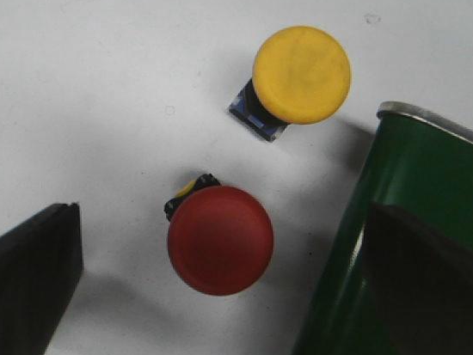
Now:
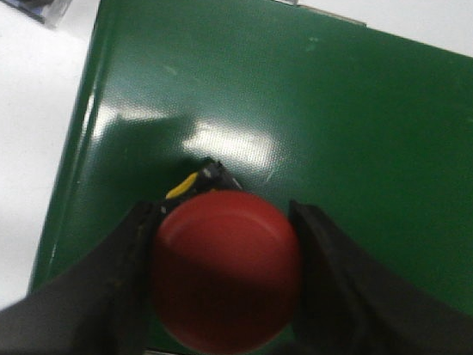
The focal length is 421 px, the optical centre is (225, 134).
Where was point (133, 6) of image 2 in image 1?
[409, 166]
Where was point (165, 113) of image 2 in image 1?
hidden
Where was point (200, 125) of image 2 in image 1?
hidden
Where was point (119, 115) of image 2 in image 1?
hidden
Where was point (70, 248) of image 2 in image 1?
out of view
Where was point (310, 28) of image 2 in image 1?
out of view
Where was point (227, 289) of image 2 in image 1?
out of view
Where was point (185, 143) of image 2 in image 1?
hidden
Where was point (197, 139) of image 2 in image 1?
hidden
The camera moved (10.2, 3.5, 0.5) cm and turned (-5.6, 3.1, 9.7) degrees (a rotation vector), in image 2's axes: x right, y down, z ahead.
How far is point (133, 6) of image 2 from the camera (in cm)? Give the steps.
In image 1: (409, 166)
Lens distortion: small
With the camera's turn undone = (409, 166) rotated by (5.6, -3.1, -9.7) degrees = (382, 96)
Disparity in x = 382 - 133 = 249 px
Pixels from centre = 382 - 225 = 157 px
Depth = (focal length * move right - pixels from centre * move ahead) / disparity = (421 * 10.2 - 157 * 0.5) / 249 = (4294.2 - 78.5) / 249 = 4215.7 / 249 = 16.9 cm
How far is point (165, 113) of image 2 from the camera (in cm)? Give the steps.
In image 1: hidden, so can't triangulate
Depth ≈ 17.2 cm
